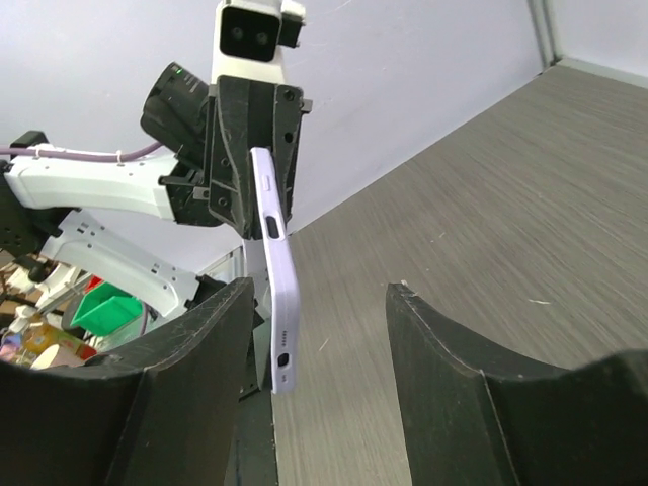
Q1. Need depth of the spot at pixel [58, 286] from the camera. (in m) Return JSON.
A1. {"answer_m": 1.352}

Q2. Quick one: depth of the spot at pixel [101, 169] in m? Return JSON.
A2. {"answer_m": 0.421}

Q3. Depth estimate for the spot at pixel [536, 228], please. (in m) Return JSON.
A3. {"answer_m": 0.524}

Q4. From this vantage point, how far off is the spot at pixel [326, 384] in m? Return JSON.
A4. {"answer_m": 0.540}

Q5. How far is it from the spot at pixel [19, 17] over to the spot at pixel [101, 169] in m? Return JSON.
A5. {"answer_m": 0.408}

